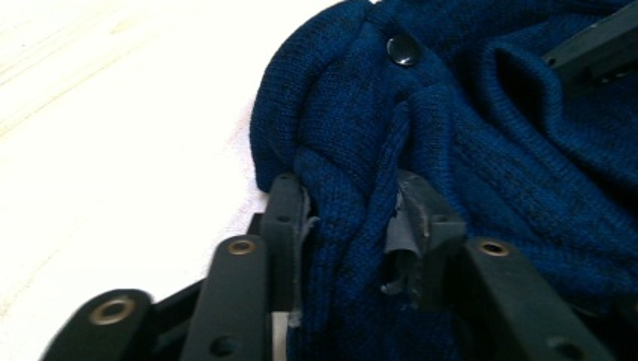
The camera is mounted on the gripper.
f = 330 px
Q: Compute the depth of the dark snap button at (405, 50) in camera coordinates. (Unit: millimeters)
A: 100 millimeters
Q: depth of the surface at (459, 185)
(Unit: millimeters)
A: 94 millimeters
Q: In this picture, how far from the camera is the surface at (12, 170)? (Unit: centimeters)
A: 12.0 centimeters
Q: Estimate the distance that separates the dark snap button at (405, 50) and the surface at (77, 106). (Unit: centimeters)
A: 12.9 centimeters
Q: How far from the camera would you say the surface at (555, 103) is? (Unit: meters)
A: 0.098 meters
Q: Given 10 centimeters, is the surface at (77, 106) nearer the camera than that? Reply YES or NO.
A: NO
